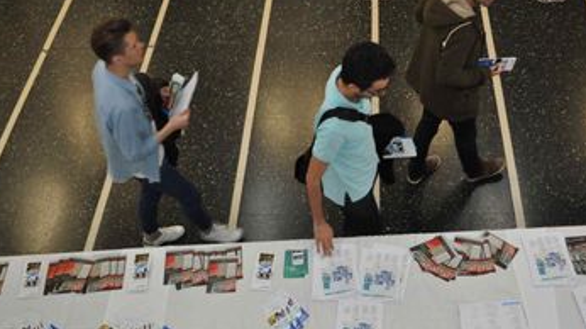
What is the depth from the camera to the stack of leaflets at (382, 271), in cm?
315.2
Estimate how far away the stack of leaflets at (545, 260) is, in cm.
317.4
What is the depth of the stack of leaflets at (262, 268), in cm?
316.6
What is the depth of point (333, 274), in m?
3.148
